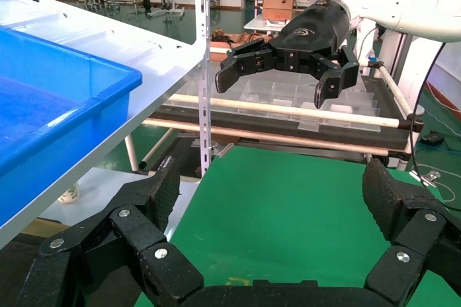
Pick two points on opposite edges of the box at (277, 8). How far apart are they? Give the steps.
True size ≈ 35.4 cm
Edge pixels: (263, 8), (292, 9)
Apparent size = √((292 - 263)² + (9 - 8)²) = 29 px
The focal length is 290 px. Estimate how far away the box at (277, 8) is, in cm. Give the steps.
Distance from the camera = focal length · true size / apparent size = 290 · 35.4 / 29 = 354.0 cm
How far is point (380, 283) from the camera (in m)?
0.077
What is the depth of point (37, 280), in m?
0.078
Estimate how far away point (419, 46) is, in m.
1.508
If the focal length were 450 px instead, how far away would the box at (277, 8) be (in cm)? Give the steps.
Distance from the camera = focal length · true size / apparent size = 450 · 35.4 / 29 = 549.3 cm
